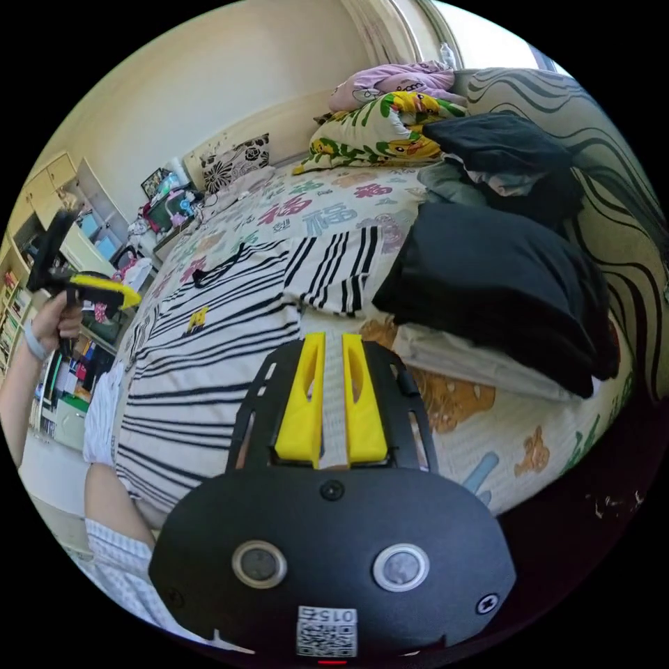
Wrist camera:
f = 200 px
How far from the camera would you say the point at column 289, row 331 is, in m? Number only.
0.323
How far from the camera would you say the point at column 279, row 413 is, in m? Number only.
0.071
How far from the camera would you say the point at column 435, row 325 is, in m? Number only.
0.193
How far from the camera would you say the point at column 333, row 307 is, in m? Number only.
0.317
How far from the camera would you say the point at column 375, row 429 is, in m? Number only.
0.066
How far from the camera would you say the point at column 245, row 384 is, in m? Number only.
0.297
